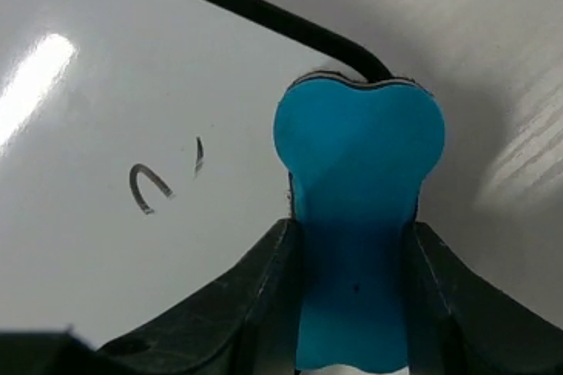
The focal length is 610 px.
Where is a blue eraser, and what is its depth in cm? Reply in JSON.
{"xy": [360, 147], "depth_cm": 13.6}
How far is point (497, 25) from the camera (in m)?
0.155
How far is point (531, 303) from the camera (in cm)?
15.3
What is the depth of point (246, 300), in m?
0.093
